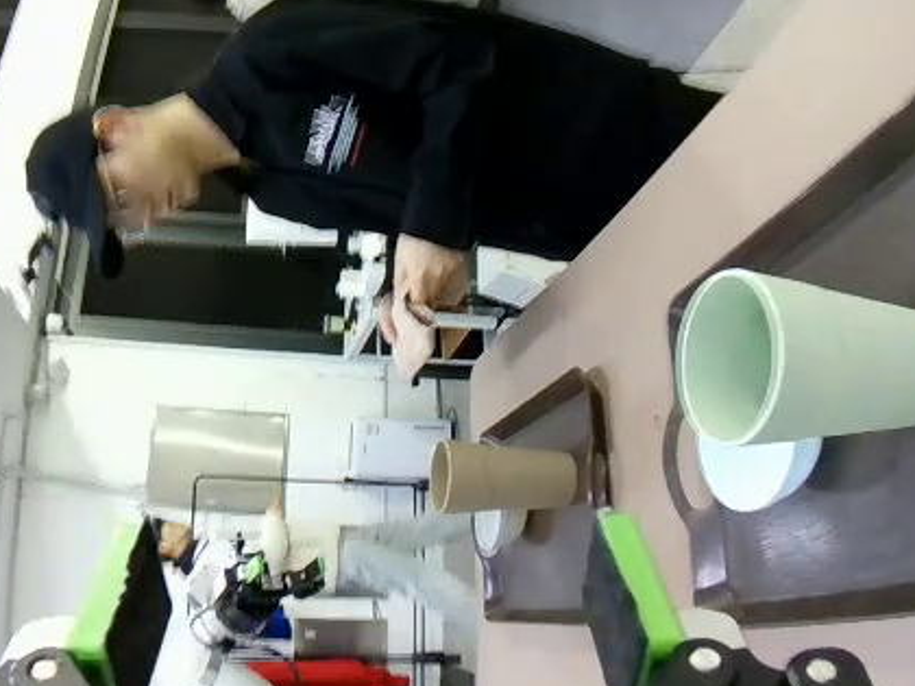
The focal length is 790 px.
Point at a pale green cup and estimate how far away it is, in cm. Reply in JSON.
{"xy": [785, 360], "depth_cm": 31.2}
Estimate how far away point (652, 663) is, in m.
0.10
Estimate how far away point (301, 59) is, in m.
0.93
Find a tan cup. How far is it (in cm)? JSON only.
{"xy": [471, 475], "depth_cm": 83.5}
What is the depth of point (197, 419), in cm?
427.7
